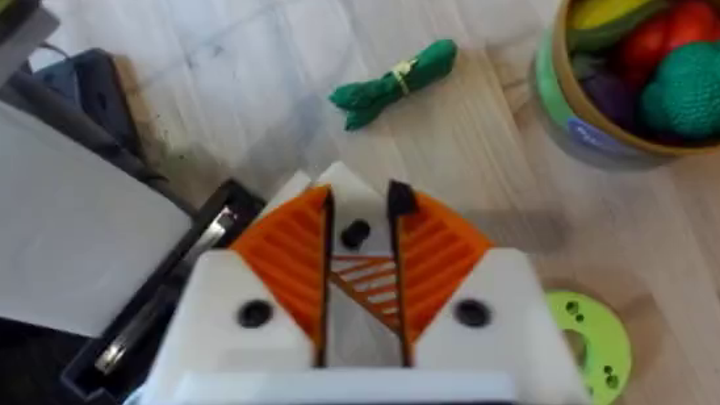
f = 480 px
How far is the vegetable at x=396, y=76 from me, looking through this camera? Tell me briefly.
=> Roughly 0.372 meters from the viewpoint.
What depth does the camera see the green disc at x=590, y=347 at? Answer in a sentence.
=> It's roughly 0.354 meters from the lens.
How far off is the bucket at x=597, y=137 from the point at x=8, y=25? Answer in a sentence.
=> They're about 0.311 meters apart.
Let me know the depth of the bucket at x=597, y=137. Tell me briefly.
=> Somewhere near 0.314 meters.
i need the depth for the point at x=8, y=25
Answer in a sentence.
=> Its depth is about 0.115 meters.
